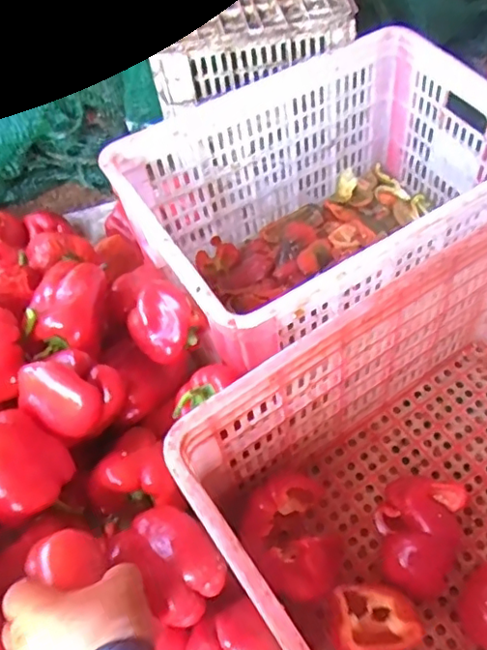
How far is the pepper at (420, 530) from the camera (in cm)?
71.1
